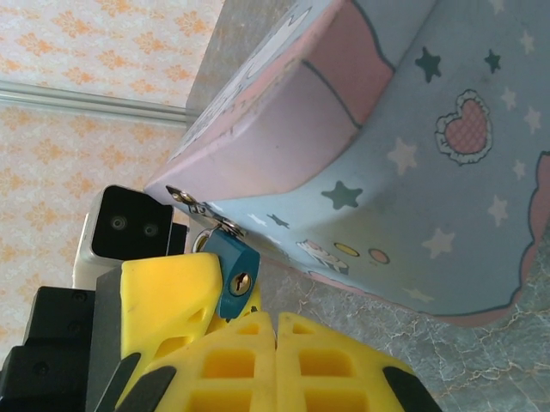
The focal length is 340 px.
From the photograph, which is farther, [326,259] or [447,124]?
[326,259]

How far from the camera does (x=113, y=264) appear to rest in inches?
7.11

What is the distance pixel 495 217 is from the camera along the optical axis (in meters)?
0.073

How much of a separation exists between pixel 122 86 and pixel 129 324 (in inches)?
29.69

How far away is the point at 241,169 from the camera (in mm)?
67

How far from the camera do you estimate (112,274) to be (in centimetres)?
12.9

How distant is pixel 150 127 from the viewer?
32.18 inches

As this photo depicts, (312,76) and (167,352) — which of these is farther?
(167,352)

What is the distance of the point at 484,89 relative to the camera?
7.0 centimetres

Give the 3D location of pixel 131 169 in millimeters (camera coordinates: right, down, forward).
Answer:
(-338, -78, 772)

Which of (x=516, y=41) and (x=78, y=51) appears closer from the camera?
(x=516, y=41)

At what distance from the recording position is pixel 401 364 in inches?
2.55

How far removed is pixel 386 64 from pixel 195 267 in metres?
0.087

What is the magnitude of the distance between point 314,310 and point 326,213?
0.220 meters

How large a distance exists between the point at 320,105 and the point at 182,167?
2.00 inches

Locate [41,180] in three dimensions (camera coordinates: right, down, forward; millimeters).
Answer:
(-489, -47, 687)

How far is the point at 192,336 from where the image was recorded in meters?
0.110
